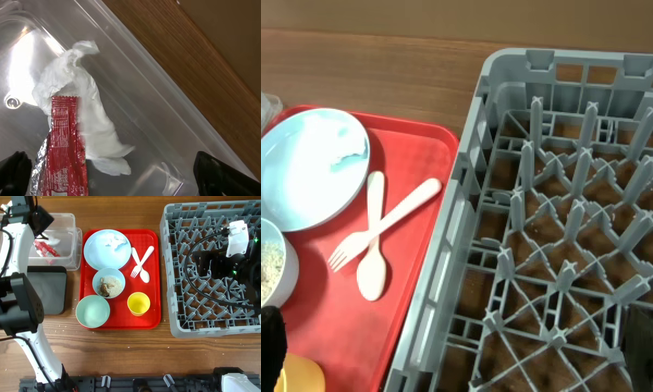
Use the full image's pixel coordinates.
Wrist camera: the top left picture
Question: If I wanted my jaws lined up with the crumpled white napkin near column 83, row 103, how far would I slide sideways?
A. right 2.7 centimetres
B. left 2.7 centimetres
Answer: B

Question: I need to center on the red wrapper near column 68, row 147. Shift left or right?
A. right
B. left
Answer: B

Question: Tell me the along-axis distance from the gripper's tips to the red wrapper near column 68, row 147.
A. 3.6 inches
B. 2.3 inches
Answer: B

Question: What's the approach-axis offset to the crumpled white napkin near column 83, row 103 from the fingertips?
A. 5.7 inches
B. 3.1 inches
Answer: B

